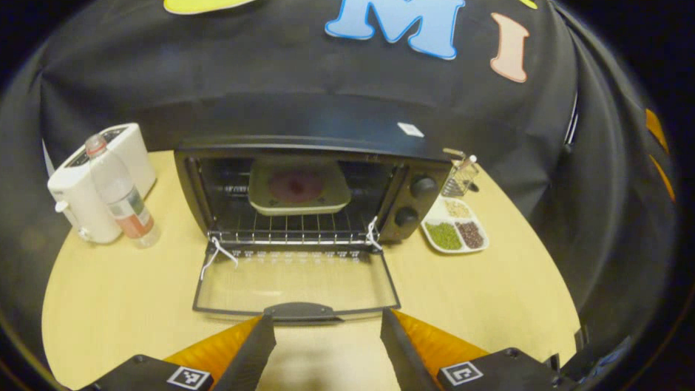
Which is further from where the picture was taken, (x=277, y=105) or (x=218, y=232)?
(x=277, y=105)

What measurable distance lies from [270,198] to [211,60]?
17.03 inches

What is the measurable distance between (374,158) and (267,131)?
0.454ft

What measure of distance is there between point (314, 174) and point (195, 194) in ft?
0.644

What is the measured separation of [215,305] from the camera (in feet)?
0.801

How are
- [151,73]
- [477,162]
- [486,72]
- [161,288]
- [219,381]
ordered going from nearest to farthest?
[219,381], [161,288], [151,73], [486,72], [477,162]

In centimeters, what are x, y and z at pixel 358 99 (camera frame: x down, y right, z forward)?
(-28.3, 3.5, 56.8)

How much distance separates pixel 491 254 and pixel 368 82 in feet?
1.768

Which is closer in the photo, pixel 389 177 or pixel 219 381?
pixel 219 381

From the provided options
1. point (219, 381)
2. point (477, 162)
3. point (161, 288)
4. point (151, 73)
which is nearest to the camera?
point (219, 381)

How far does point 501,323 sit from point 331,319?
1.022 feet

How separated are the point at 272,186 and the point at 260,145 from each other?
12.5cm

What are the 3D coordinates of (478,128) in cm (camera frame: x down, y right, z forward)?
(-25.6, 43.9, 67.2)

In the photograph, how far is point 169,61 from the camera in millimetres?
362

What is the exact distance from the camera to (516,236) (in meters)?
0.497

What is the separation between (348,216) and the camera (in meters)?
0.363

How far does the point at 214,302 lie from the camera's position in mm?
247

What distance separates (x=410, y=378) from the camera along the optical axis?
7.1cm

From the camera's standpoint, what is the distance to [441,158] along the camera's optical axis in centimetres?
29.7

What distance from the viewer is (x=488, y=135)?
69.2 centimetres

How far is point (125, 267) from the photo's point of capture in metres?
0.245

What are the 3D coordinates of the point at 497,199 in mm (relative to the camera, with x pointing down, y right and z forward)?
(5, 466, 624)
